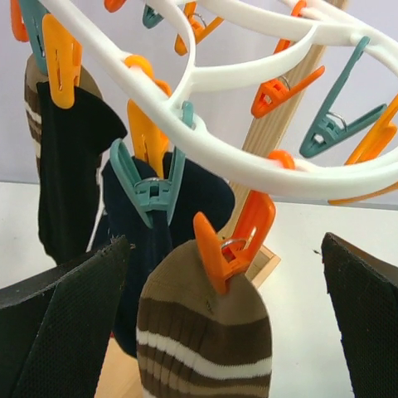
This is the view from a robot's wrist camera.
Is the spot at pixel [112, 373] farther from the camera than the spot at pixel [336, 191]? Yes.
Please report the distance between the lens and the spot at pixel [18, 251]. Around 22.3 in.
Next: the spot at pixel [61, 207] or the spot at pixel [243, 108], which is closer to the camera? The spot at pixel [61, 207].
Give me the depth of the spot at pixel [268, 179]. Around 4.1 in.
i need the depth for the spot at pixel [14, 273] Around 21.4 in.
